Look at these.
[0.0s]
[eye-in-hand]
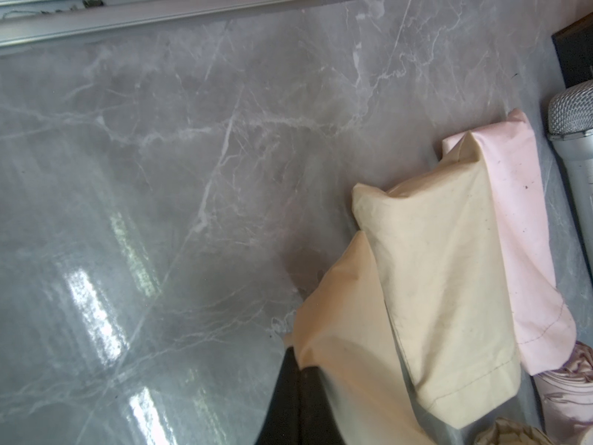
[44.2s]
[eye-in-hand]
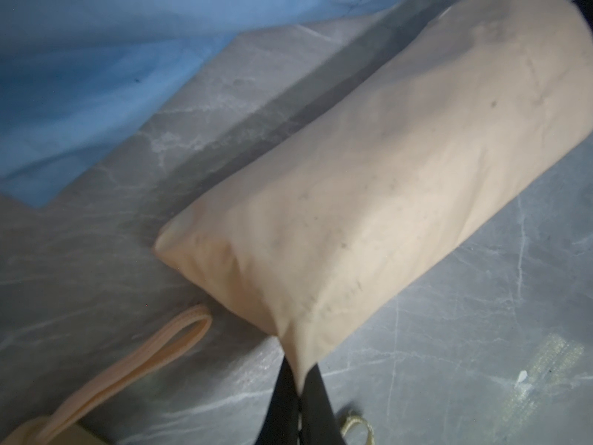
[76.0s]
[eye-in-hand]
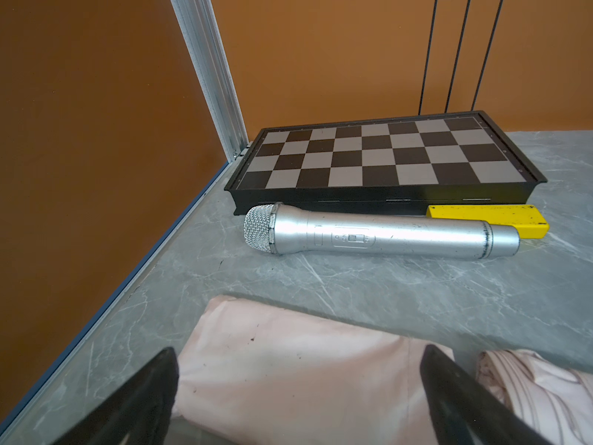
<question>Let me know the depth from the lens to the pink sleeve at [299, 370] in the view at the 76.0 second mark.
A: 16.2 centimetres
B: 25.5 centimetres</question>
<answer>A</answer>
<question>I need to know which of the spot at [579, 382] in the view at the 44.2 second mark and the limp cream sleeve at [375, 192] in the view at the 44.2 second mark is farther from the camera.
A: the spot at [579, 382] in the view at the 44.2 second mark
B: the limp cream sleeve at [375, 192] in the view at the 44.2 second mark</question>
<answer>A</answer>
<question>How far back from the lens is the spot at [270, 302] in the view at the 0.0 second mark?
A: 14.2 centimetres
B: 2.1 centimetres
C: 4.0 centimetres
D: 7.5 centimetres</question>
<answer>A</answer>
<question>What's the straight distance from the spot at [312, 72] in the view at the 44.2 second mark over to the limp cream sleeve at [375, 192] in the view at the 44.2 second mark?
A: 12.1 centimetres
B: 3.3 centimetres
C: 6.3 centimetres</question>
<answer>C</answer>
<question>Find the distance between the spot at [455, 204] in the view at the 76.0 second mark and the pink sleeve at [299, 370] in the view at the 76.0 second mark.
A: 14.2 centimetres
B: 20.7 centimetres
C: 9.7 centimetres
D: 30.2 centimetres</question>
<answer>B</answer>
